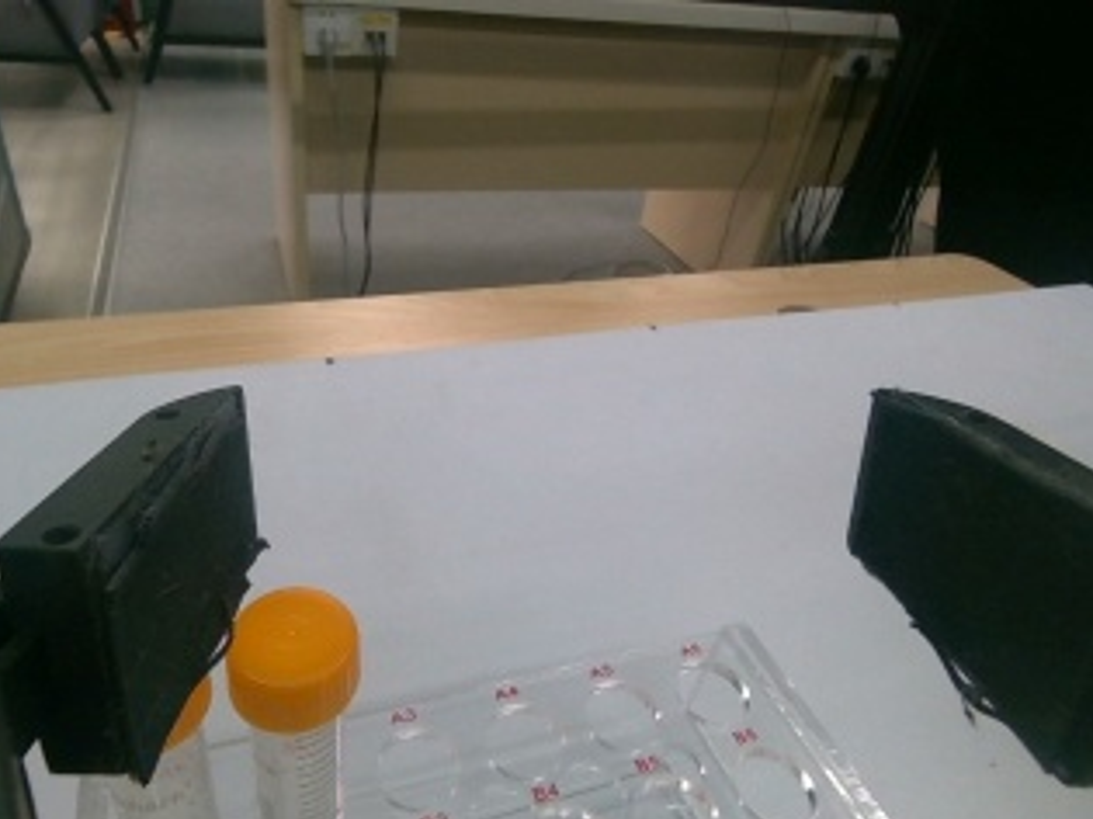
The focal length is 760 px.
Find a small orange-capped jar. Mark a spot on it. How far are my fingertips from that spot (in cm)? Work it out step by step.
Where the fingertips would meet: at (538, 466), depth ~ 11.4 cm
Small orange-capped jar: at (293, 668), depth ~ 11.5 cm
Ahead = object depth - fingertip depth = 11.5 - 11.4 = 0.1 cm
Right of the fingertips ~ -3.7 cm
Down from the fingertips ~ 3.1 cm
Distance = sqrt(ahead**2 + right**2 + down**2) = sqrt(0.1**2 + (-3.7)**2 + 3.1**2) = 4.8 cm
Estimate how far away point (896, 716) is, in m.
0.259
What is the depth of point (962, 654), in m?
0.082
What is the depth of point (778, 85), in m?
1.644
